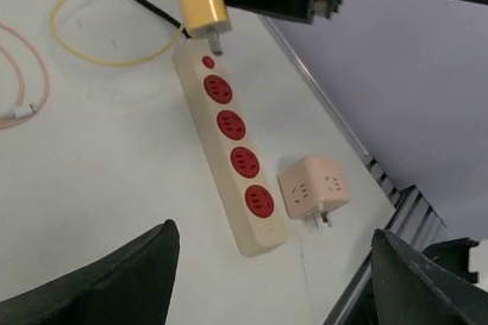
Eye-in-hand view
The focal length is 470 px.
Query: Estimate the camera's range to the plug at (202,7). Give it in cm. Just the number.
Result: 28.5
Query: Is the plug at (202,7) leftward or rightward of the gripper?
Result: left
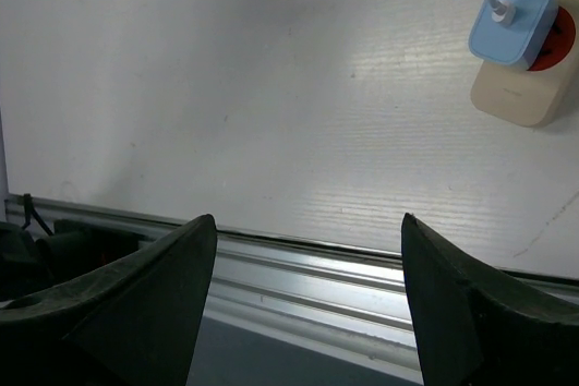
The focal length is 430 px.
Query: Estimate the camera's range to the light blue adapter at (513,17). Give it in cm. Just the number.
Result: 19.8
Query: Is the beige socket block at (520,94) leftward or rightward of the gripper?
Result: right
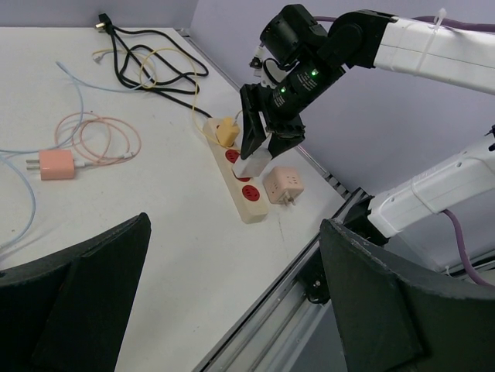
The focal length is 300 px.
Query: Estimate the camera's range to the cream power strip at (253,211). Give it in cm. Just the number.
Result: 55.5
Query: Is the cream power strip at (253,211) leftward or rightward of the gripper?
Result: right
